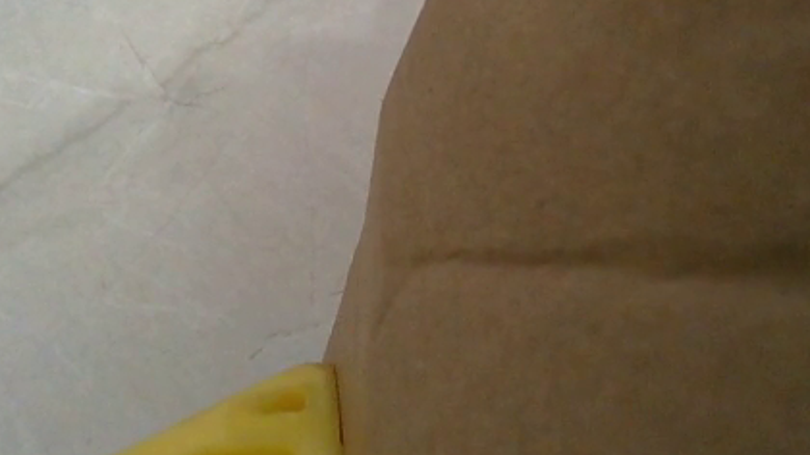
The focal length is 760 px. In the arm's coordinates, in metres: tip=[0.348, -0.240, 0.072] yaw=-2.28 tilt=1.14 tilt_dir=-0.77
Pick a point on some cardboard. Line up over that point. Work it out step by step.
Cardboard: at (664, 321)
Going straight down, the gripper lands at: (365, 406)
Offset right in the picture ≈ 0.013 m
Offset up in the picture ≈ -0.011 m (measured in the arm's xy plane; from this camera angle, the point appears above the landing spot)
Picture right, in the arm's axes = (cos(yaw), sin(yaw)) = (cos(-2.28), sin(-2.28)) = (-0.651, -0.759)
Picture up, in the arm's axes = (-sin(yaw), cos(yaw)) = (0.759, -0.651)
Move = offset right · picture right + offset up · picture up = 0.013 · (-0.651, -0.759) + (-0.011) · (0.759, -0.651) = (-0.017, -0.003) m
Goal = tip + move = (0.348, -0.240) + (-0.017, -0.003) = (0.331, -0.243) m
Distance to move = √((-0.017)² + (-0.003)²) = 0.017 m
Lined up already (within 0.02 m)? 0.017 < 0.02, so yes
